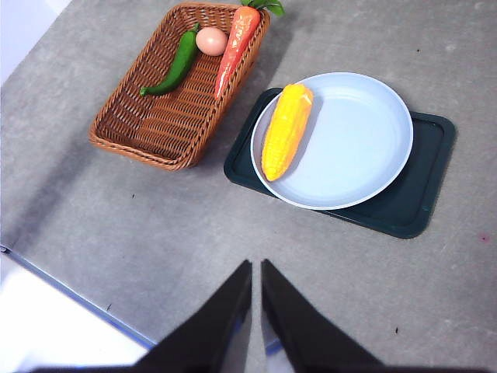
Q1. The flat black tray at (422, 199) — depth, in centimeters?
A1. That's 39.4 cm.

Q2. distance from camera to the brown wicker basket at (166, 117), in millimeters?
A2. Close to 556 mm.

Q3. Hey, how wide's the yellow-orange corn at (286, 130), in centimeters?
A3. About 4.4 cm, judging by the image.

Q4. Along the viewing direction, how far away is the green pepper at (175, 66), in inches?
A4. I'd say 22.1 in.

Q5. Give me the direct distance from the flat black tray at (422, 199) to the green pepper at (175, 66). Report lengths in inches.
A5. Estimated: 16.3 in.

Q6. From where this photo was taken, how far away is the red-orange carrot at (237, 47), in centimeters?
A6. Roughly 50.5 cm from the viewpoint.

